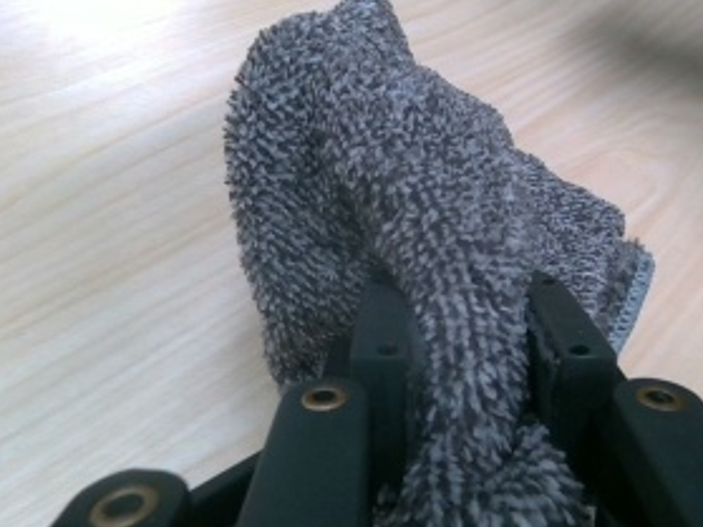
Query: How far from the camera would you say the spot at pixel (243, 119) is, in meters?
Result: It's about 0.116 m away.
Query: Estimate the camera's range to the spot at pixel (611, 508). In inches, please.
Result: It's 2.5 in away.
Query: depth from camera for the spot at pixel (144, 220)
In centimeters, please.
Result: Its depth is about 18.6 cm.
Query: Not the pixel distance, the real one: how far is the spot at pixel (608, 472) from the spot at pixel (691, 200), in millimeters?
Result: Just about 220 mm.
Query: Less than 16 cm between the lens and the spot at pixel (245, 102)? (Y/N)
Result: Y
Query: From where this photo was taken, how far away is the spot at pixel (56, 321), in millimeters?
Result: 166 mm.
